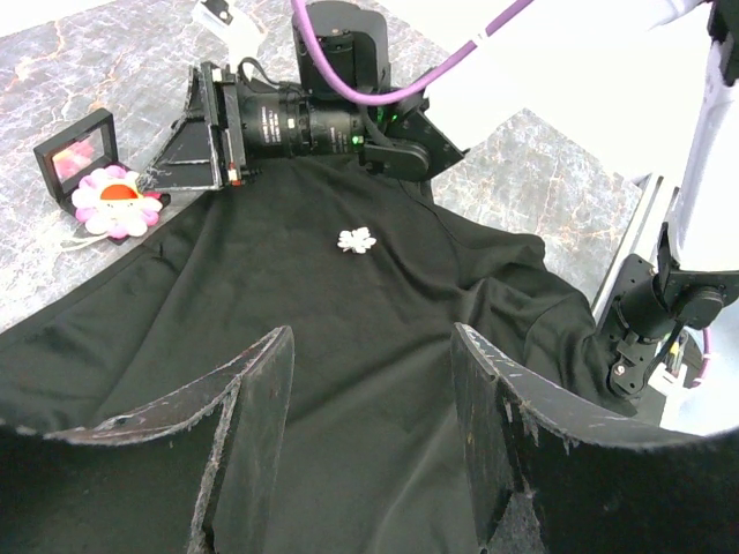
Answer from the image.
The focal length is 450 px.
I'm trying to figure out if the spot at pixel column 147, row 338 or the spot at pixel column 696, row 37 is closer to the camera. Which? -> The spot at pixel column 147, row 338
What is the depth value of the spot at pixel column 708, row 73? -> About 304 millimeters
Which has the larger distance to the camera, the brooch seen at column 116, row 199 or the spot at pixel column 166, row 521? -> The brooch seen at column 116, row 199
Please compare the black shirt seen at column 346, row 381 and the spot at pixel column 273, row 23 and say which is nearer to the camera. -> The black shirt seen at column 346, row 381
